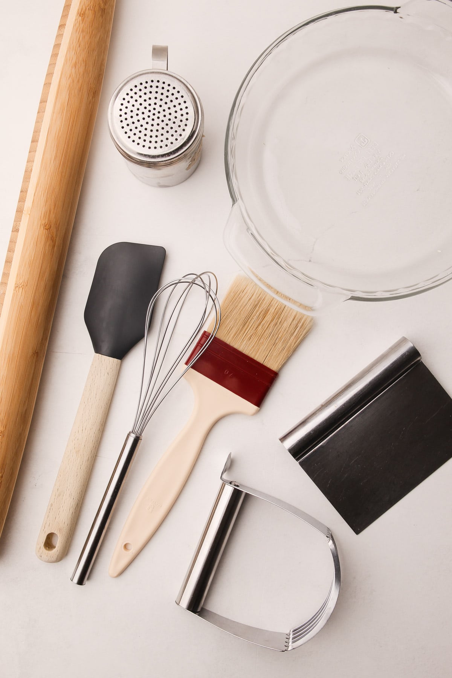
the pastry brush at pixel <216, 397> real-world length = 0.29 m
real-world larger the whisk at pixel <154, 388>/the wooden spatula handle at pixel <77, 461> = The whisk
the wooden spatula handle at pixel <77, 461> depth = 0.50 m
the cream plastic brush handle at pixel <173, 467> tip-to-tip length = 0.20 m
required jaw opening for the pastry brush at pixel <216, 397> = 0.07 m
